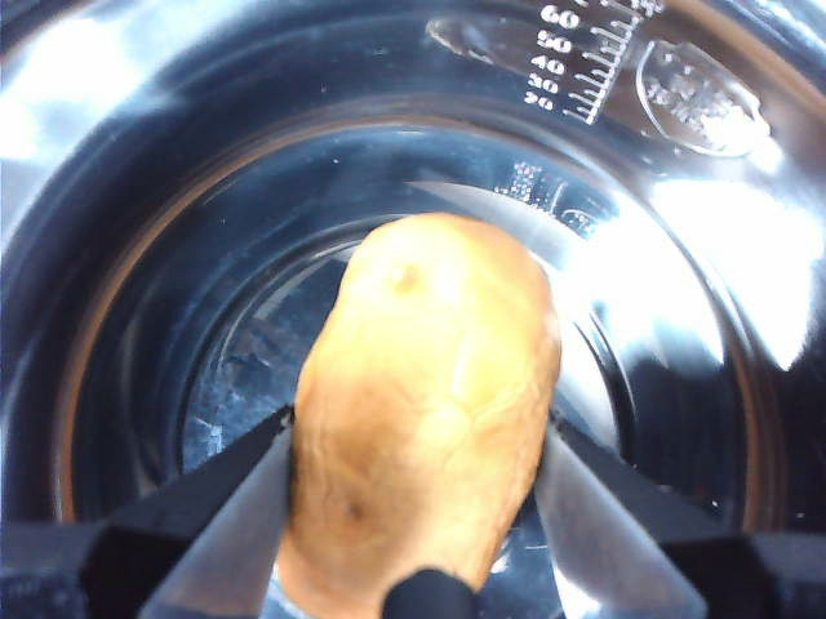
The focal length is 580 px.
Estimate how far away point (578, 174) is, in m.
0.14
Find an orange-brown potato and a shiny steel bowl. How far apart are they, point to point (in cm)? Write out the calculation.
Orange-brown potato: at (425, 386), depth ≈ 9.9 cm
Shiny steel bowl: at (141, 194), depth ≈ 13.4 cm
Difference in the image plane ≈ 7.6 cm
Depth difference = 13.4 - 9.9 = 3.5 cm
Total distance = √(difference in the image plane² + depth difference²) = √(7.6² + 3.5²) = 8.4 cm
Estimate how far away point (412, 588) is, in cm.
7.5
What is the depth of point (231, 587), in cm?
9.2
